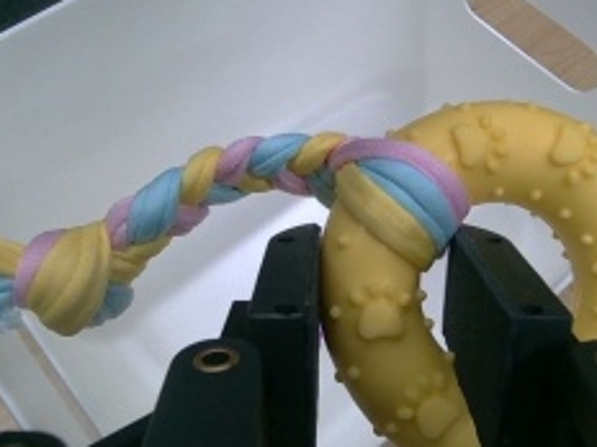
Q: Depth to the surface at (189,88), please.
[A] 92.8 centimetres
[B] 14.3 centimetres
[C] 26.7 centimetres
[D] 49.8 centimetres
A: C
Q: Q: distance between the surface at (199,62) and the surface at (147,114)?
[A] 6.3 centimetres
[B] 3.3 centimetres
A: B
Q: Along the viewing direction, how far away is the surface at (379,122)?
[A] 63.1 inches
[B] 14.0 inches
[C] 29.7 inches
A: B
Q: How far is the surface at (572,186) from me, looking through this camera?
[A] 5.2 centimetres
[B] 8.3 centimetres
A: B
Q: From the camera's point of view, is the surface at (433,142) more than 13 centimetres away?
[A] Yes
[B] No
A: B
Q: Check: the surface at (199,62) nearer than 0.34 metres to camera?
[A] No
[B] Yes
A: B
